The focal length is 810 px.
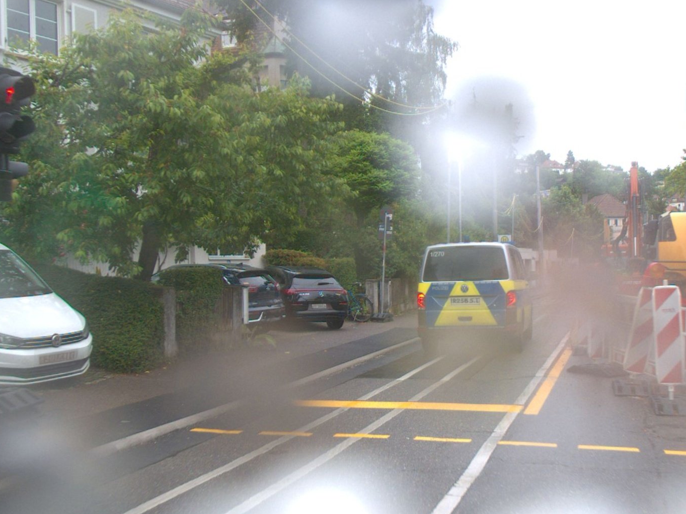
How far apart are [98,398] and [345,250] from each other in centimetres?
1572

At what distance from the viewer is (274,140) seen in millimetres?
14048

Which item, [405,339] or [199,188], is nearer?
[199,188]

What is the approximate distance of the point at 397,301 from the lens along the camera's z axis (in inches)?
1008

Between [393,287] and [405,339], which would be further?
[393,287]

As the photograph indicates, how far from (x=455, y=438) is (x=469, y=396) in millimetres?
2401

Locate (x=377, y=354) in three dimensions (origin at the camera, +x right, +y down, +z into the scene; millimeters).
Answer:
(613, 1662, 14528)

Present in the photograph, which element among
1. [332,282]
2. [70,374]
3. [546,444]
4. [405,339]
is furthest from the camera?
[332,282]

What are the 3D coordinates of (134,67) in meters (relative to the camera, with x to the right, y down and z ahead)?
(-2.90, -2.52, 11.60)

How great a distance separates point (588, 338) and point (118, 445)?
9.37 metres

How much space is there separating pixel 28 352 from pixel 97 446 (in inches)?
131

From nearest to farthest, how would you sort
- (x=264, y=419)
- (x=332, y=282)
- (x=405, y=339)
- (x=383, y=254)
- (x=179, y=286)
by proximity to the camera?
(x=264, y=419)
(x=179, y=286)
(x=405, y=339)
(x=332, y=282)
(x=383, y=254)

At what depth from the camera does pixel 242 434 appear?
25.7ft

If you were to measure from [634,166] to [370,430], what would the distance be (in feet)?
47.5

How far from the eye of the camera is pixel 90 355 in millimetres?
10796

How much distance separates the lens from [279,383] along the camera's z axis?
11062mm

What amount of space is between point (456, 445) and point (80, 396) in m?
5.17

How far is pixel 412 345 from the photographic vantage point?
1652 centimetres

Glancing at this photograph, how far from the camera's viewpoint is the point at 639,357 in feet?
31.7

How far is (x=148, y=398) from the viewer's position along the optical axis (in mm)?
9941

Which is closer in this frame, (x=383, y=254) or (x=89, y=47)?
(x=89, y=47)

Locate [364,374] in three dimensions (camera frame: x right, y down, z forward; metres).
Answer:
(0.33, 1.68, 12.23)

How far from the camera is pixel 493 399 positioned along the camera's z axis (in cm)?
940
